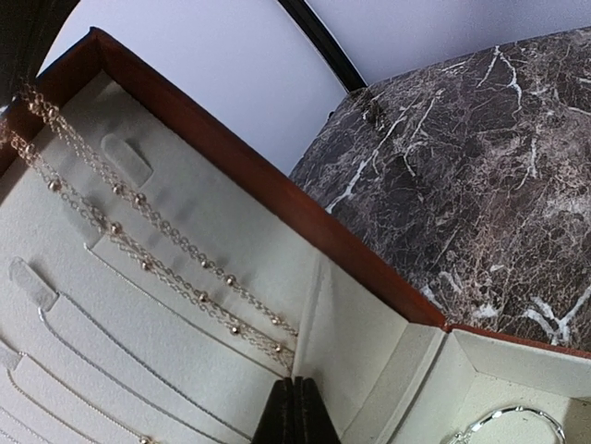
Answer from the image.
[request] Along the viewing direction, how far away is the surface at (351, 330) in cm? No need to be exact. Use a full sentence.
[reply] The range from the camera to the surface at (351, 330) is 11 centimeters.
[request] Is the surface at (555, 302) in front of the surface at (320, 164), as seen from the camera? True or false?
[reply] True.
[request] Say how much deeper the surface at (333, 88) sits than the surface at (379, 424). Give it in cm. No need to be exact. Use a full sentence.
[reply] Behind the surface at (379, 424), at a greater camera distance, sits the surface at (333, 88), by 49 centimeters.
[request] Check whether the distance from the camera to the surface at (337, 127) is below 90 centimeters. True or false?
[reply] True.
[request] Calculate the distance from the surface at (333, 88) to the surface at (320, 164). Give it in cm. No need to be exact. Use a full sentence.
[reply] In the real scene, the surface at (333, 88) and the surface at (320, 164) are separated by 26 centimeters, point to point.
[request] At what distance from the camera does the surface at (407, 245) appear in cm? No need to be exact. Use a full sentence.
[reply] The surface at (407, 245) sits 23 centimeters from the camera.
[request] How far is it from the surface at (407, 245) over to the surface at (555, 302) in cm? No need to be exact. Use a full sentence.
[reply] Measured in 3D, the distance from the surface at (407, 245) to the surface at (555, 302) is 12 centimeters.
